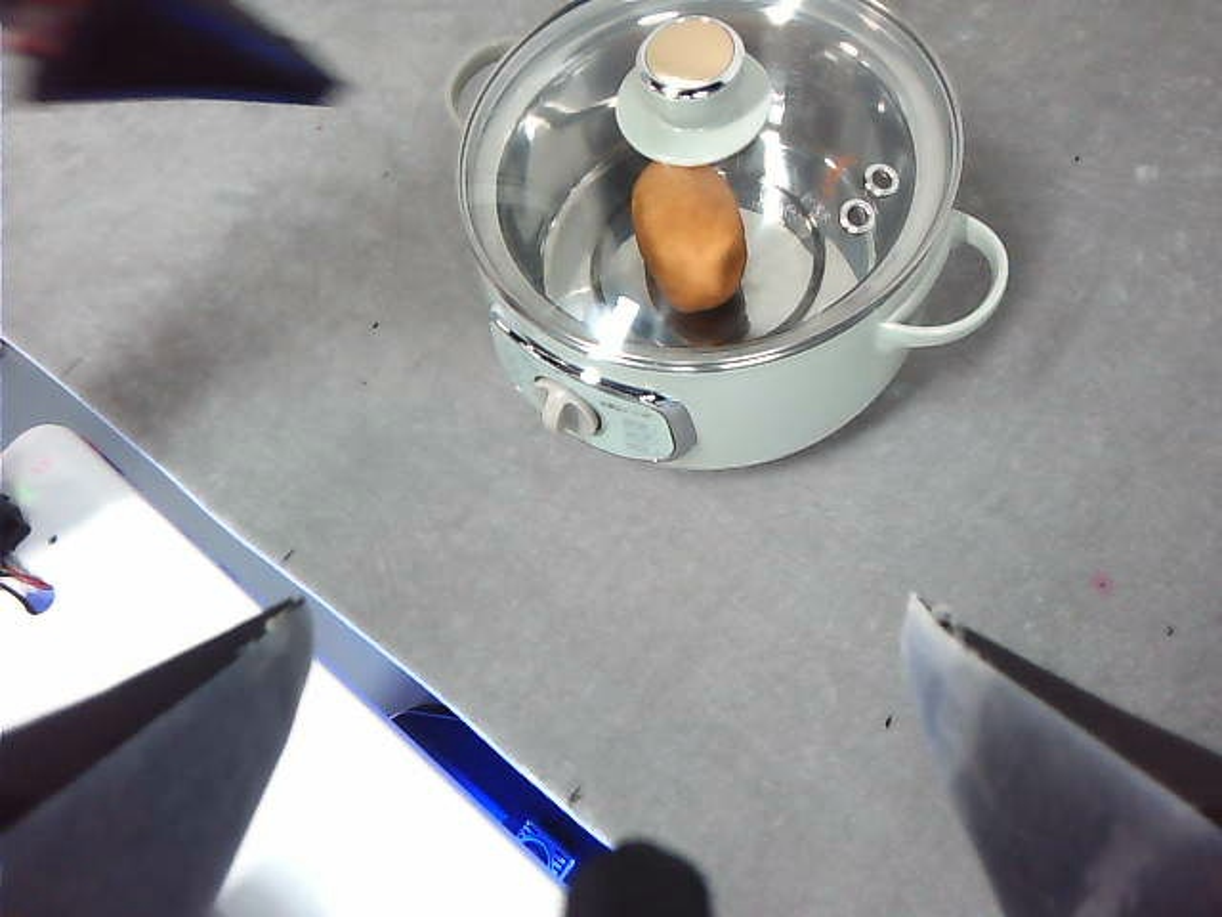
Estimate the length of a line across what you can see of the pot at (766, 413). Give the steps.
Actual size ≈ 23.0 cm
Edge pixels: (484, 280), (963, 156)
Size in the image = √((963 − 484)² + (280 − 156)²) = 495 px
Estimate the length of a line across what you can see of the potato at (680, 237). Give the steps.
Actual size ≈ 5.5 cm
Edge pixels: (638, 244), (744, 227)
Size in the image = √((744 − 638)² + (244 − 227)²) = 107 px
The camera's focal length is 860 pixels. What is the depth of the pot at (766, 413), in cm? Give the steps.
Depth = focal length × actual size / size in the image = 860 × 23.0 / 495 = 40.0 cm
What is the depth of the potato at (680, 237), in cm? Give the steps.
Depth = focal length × actual size / size in the image = 860 × 5.5 / 107 = 44.2 cm
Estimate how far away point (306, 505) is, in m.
0.525
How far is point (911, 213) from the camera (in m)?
0.402
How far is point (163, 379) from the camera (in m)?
0.572
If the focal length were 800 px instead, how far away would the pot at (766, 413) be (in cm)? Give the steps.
Depth = focal length × actual size / size in the image = 800 × 23.0 / 495 = 37.2 cm
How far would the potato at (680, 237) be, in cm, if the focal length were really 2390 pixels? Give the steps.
Depth = focal length × actual size / size in the image = 2390 × 5.5 / 107 = 122.9 cm
